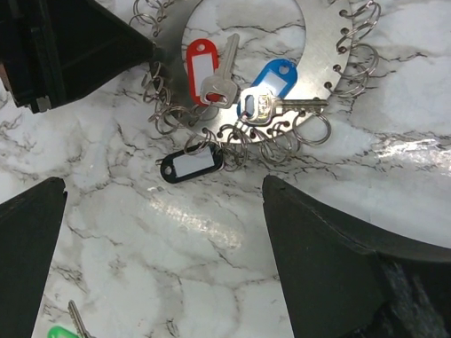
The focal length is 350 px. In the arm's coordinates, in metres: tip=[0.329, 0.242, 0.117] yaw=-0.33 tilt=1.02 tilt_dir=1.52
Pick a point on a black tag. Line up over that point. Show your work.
Black tag: pixel (191, 163)
Where the gripper would land: (227, 179)
Gap right in the image ~ -0.025 m
Gap up in the image ~ 0.011 m
Image right, in the arm's axes = (cos(yaw), sin(yaw)) = (cos(-0.33), sin(-0.33)) = (0.946, -0.324)
Image up, in the arm's axes = (-sin(yaw), cos(yaw)) = (0.324, 0.946)
Move = gap right * image right + gap up * image up = -0.025 * (0.946, -0.324) + 0.011 * (0.324, 0.946) = (-0.020, 0.019) m
Target = tip + move = (0.329, 0.242) + (-0.020, 0.019) = (0.309, 0.261) m
Distance to move = sqrt((-0.020)**2 + 0.019**2) = 0.028 m
Lined up to begin with (within 0.02 m)? 0.028 >= 0.02, so no
